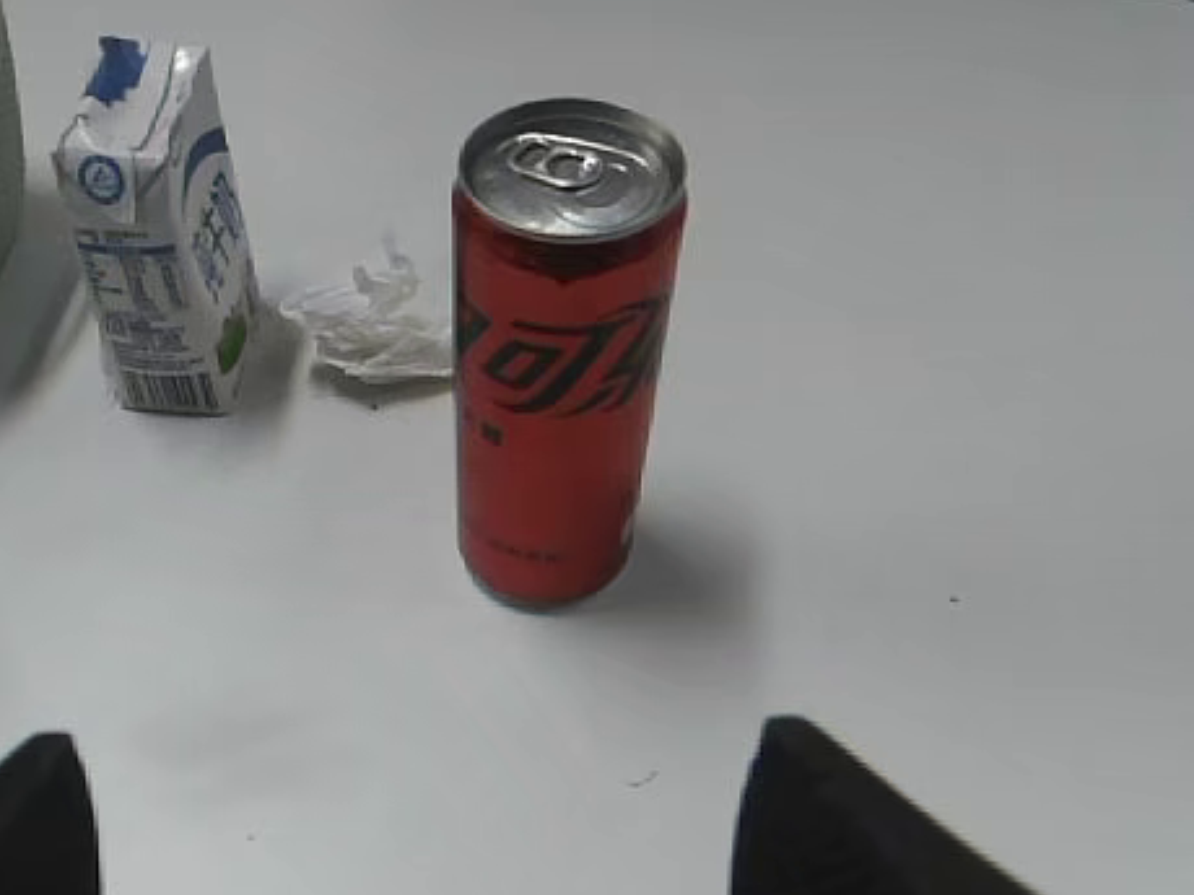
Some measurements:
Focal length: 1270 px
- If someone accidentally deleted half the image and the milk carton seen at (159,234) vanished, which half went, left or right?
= left
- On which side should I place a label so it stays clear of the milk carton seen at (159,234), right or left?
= right
